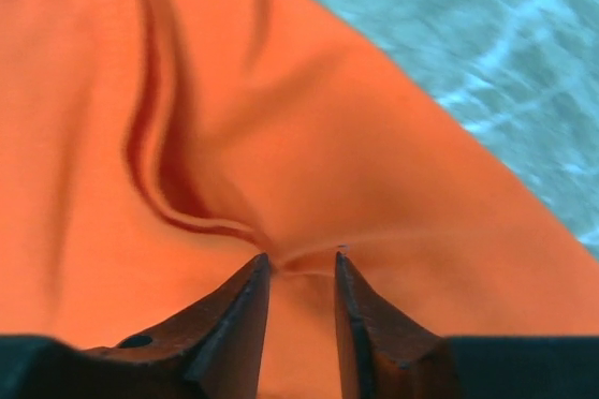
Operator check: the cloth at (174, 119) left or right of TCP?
Left
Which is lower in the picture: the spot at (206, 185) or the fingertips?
The fingertips
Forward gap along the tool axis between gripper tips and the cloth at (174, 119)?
3.7 centimeters
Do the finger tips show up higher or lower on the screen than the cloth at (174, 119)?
Lower
